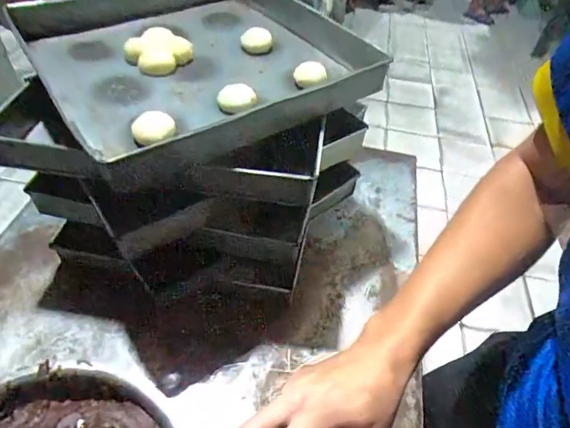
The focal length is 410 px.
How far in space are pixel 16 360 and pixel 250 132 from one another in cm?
53.3

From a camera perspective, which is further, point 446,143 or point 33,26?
point 446,143

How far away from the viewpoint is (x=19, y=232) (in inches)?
32.67

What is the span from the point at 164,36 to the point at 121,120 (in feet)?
0.612

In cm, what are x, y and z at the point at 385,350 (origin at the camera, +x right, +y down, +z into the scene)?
(8.6, 11.5, 34.6)

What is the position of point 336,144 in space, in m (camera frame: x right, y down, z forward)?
(0.088, -0.118, 0.695)

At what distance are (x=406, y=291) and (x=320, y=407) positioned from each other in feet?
0.487

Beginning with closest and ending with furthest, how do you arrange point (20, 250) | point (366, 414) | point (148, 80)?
point (366, 414)
point (148, 80)
point (20, 250)

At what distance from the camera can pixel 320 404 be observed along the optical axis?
0.293 m

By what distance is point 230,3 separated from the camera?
2.756ft

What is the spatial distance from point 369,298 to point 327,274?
0.091 metres

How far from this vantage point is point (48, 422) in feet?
1.675

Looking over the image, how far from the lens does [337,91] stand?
601 mm

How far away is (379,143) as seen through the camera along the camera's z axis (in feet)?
9.442

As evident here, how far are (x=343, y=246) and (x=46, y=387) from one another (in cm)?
55.4

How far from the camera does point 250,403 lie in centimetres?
63.0

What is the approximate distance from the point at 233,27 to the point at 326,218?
17.60 inches

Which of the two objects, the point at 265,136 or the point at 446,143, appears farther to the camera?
the point at 446,143

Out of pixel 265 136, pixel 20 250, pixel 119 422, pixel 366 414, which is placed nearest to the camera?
pixel 366 414

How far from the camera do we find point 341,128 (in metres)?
0.673

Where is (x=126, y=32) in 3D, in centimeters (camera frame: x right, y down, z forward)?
(-29.9, -34.2, 77.0)

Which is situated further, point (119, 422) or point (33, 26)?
point (33, 26)

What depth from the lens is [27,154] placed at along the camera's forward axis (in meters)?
0.558
